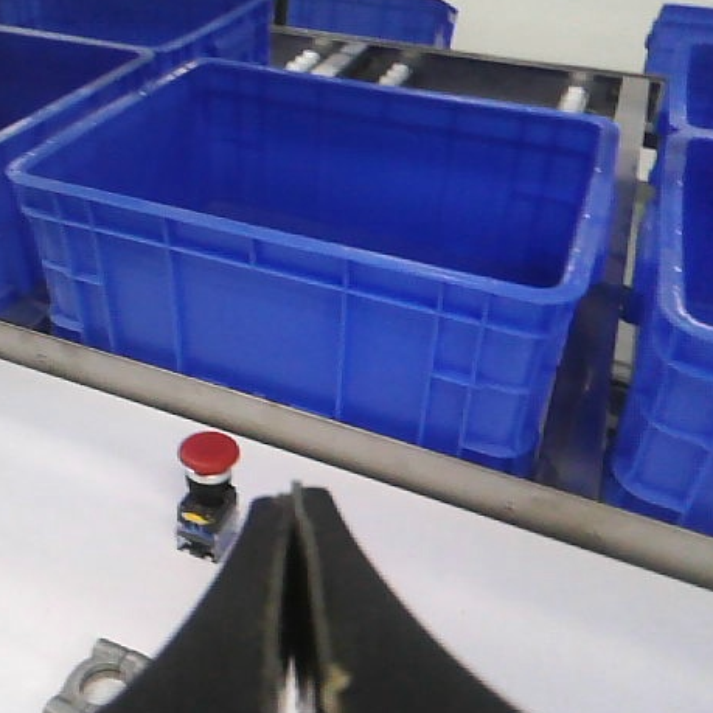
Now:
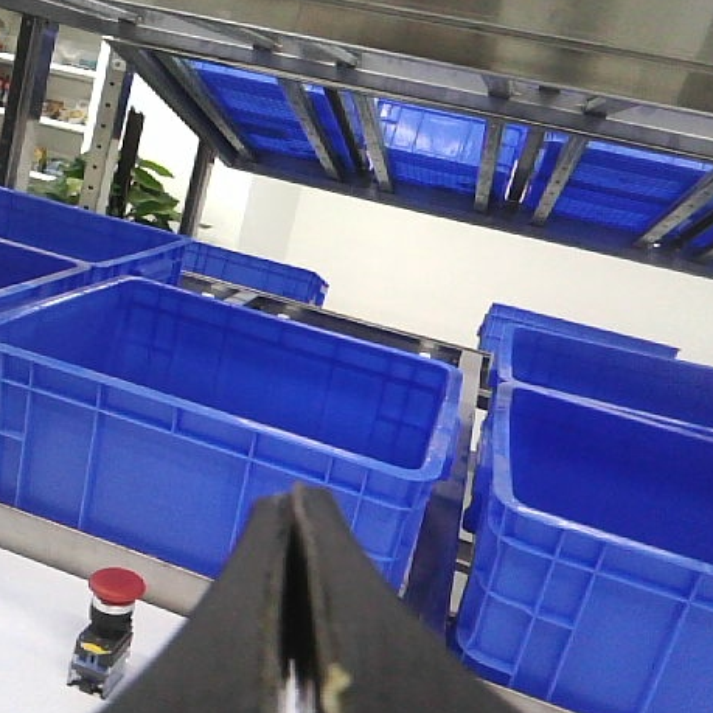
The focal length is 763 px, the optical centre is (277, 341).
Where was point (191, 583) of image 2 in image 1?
[303, 421]
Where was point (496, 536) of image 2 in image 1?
[661, 361]
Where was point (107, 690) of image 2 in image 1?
[219, 551]
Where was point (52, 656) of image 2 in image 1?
[162, 515]
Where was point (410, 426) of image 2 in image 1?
[554, 202]
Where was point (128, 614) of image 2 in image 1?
[226, 481]
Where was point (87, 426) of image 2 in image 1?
[162, 265]
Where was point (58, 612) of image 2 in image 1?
[165, 465]
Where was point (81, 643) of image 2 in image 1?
[182, 513]
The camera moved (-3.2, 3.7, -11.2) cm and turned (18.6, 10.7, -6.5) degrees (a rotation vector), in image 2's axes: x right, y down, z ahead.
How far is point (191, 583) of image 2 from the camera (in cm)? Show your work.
In image 1: (303, 421)
Lens distortion: small
With the camera's turn undone = (303, 421) rotated by (-18.6, -10.7, 6.5) degrees = (129, 687)
Disparity in y = 687 - 583 = 104 px
Pixels from centre = 687 - 341 = 346 px
Depth = (focal length * move down - pixels from centre * move ahead) / disparity = (763 * 3.7 - 346 * (-11.2)) / 104 = (2823.1 - (-3875.2)) / 104 = 6698.3 / 104 = 64.4 cm
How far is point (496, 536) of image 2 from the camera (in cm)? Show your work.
In image 1: (661, 361)
Lens distortion: small
With the camera's turn undone = (661, 361) rotated by (-18.6, -10.7, 6.5) degrees = (497, 646)
Disparity in y = 646 - 536 = 110 px
Pixels from centre = 646 - 341 = 305 px
Depth = (focal length * move down - pixels from centre * move ahead) / disparity = (763 * 3.7 - 305 * (-11.2)) / 110 = (2823.1 - (-3416)) / 110 = 6239.1 / 110 = 56.7 cm
